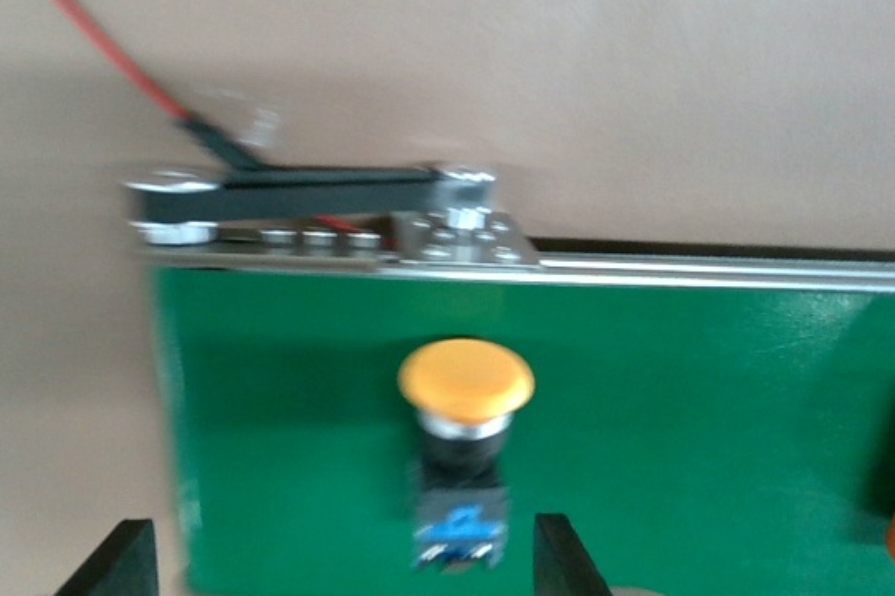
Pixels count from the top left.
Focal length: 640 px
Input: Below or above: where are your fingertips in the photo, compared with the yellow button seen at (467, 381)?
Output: below
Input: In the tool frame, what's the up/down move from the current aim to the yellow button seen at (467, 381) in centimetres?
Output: up 2.7 cm
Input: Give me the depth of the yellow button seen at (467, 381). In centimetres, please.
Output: roughly 21.2 cm
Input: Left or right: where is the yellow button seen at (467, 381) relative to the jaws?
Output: right
